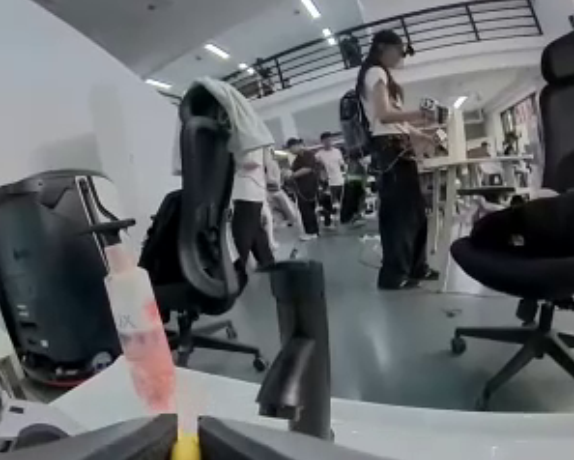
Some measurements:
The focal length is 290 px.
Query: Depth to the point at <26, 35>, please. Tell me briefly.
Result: 1.84 metres, roughly.
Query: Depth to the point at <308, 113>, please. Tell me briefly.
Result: 5.93 metres, roughly.
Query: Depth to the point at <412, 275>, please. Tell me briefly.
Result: 2.00 metres, roughly.
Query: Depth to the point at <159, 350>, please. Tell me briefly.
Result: 0.29 metres, roughly.
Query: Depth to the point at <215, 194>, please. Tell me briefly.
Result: 1.04 metres, roughly.
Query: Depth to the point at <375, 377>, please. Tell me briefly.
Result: 1.12 metres, roughly.
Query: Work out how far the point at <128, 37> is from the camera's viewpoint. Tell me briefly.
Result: 5.20 metres from the camera.
